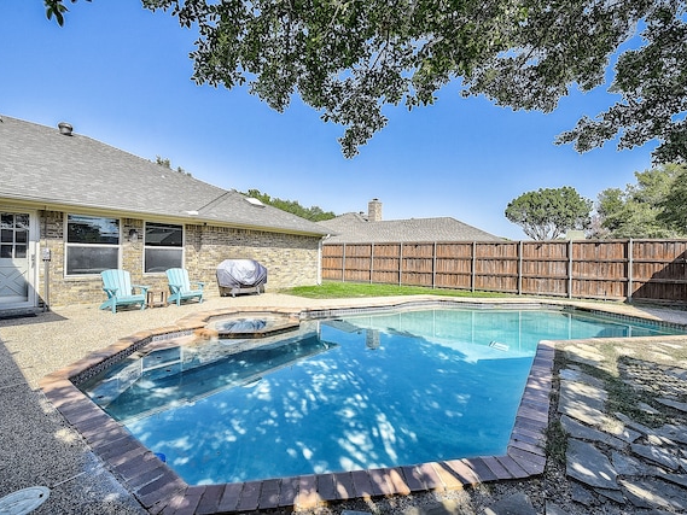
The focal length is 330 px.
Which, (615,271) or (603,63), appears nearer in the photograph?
(603,63)

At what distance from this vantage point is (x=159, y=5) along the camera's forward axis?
323cm

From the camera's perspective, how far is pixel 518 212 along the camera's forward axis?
35653 millimetres

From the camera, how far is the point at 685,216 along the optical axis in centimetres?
1901

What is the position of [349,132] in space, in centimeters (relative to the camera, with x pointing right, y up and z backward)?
(10, 184, -489)

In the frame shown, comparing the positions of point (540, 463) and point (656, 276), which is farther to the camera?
point (656, 276)

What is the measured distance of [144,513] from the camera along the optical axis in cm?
198

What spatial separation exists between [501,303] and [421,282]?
506 centimetres

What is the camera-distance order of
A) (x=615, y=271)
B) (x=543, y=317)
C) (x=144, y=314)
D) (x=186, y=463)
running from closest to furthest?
(x=186, y=463), (x=144, y=314), (x=543, y=317), (x=615, y=271)

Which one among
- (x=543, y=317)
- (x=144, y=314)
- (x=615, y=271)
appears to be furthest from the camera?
(x=615, y=271)

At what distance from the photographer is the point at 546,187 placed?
1316 inches

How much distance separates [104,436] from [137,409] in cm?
135

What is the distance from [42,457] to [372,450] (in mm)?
2645

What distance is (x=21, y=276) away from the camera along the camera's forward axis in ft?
25.9

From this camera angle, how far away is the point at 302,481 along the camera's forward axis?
227 centimetres

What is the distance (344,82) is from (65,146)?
11.0m

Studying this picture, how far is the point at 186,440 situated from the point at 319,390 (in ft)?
5.93

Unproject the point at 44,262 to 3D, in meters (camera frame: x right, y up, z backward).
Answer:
(-7.02, -0.11, -8.07)

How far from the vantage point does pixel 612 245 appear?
1142 centimetres

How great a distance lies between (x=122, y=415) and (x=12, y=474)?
155 cm

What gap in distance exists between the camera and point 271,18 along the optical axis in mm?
3329

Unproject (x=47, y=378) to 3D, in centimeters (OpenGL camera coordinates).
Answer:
(-339, -139, -395)

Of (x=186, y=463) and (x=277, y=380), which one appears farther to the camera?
(x=277, y=380)
